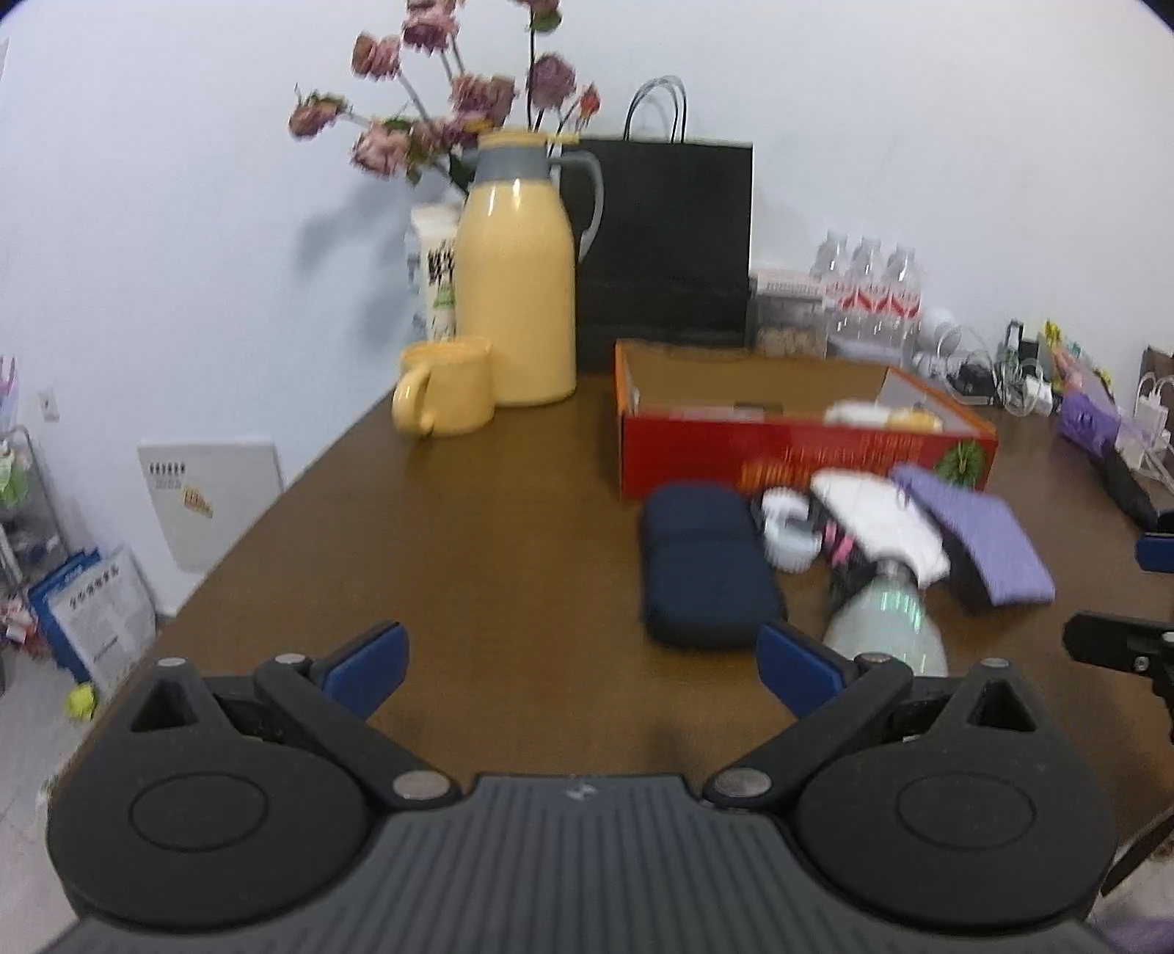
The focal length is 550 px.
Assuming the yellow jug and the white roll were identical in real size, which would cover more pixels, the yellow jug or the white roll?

the white roll

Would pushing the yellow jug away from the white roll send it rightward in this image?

no

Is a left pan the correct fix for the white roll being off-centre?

no

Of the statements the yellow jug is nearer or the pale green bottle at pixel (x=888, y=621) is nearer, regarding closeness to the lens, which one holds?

the pale green bottle is nearer

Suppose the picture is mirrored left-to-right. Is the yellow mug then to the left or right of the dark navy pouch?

right

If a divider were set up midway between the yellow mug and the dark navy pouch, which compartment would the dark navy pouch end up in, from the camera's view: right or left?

right

